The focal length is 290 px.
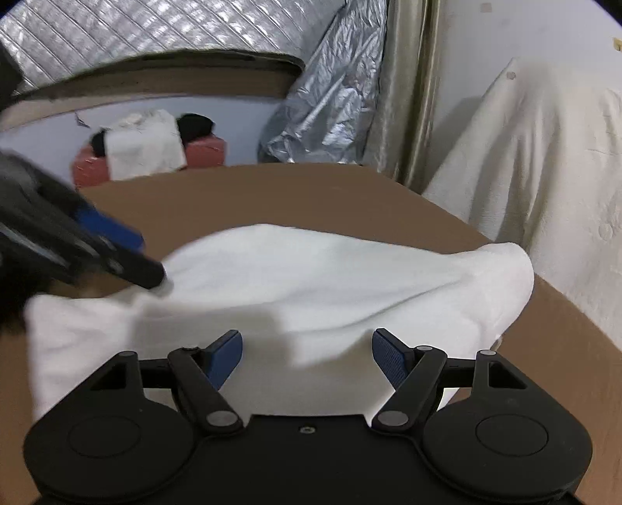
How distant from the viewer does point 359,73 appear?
0.877 m

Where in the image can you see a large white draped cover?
[544, 155]

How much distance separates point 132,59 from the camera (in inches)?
20.51

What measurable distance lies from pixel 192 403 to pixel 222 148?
71.8cm

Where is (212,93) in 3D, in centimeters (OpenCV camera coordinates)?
(-30.2, -60.0, 79.1)

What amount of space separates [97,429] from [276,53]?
893mm

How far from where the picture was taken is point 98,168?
1.639 feet

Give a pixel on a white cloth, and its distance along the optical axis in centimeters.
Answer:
[143,147], 53.4 centimeters

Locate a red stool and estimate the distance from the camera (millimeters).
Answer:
(206,153), 640 millimeters

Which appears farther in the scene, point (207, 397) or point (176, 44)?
point (176, 44)

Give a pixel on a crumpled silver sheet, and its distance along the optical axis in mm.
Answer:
(322, 108), 931 mm

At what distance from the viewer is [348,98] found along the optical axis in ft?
3.042

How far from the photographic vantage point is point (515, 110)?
1.745ft

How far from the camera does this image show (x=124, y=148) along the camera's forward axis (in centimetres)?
51.5

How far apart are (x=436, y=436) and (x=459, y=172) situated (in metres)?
0.859

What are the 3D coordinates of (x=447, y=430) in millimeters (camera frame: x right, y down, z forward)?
(31, 33, 50)

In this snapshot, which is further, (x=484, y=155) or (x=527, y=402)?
(x=484, y=155)

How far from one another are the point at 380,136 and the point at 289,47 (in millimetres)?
507

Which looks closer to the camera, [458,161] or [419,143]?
[458,161]

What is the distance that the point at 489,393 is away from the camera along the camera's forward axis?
0.060 m

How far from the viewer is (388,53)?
2.730ft
